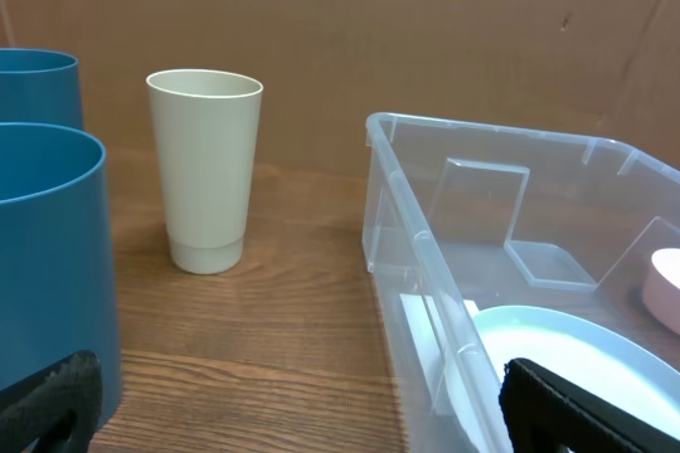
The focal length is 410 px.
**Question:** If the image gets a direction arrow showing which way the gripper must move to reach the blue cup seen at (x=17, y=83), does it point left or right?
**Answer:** left

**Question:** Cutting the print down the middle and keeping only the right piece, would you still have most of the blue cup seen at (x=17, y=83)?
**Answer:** no

